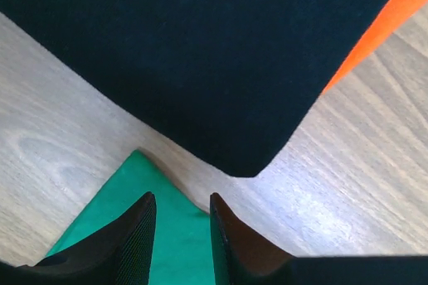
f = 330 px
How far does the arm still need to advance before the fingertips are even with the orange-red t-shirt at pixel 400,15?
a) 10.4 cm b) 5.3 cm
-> b) 5.3 cm
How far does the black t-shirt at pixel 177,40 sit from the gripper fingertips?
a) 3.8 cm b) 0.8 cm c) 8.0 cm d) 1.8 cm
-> c) 8.0 cm
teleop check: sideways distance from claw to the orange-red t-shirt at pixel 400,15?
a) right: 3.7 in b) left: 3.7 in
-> a) right: 3.7 in
